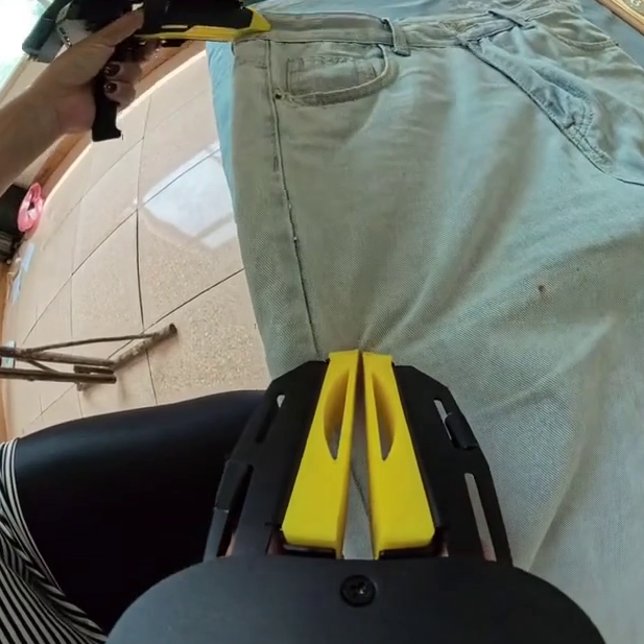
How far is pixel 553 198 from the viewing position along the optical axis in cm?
15.6

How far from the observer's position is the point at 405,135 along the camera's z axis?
0.194 metres

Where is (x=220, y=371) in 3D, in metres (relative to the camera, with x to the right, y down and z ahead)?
(-0.289, 0.131, 0.795)

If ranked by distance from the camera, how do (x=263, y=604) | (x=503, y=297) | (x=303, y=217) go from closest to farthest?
1. (x=263, y=604)
2. (x=503, y=297)
3. (x=303, y=217)

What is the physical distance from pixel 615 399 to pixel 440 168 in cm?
19.9

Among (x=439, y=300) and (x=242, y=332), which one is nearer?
(x=439, y=300)

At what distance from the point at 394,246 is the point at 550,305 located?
10.4 cm

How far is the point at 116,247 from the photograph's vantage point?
111.2cm

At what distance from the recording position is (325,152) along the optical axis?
207mm

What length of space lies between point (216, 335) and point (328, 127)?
0.712 meters

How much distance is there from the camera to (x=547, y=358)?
5.36 inches

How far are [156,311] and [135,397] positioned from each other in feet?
1.004

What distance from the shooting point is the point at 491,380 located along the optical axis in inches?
5.77

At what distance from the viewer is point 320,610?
0.034m

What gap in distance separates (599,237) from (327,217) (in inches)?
7.28

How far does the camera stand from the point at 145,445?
17.9 centimetres

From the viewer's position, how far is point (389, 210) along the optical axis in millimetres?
183

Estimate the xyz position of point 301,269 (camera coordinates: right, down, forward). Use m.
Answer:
(-0.013, -0.033, 0.184)

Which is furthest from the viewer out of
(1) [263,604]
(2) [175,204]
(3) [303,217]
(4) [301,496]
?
(2) [175,204]

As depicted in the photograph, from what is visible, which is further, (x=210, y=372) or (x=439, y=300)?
(x=210, y=372)

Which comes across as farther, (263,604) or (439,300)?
(439,300)

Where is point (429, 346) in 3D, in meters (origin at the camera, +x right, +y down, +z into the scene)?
(0.062, 0.013, 0.161)

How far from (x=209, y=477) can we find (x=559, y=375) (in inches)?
9.28
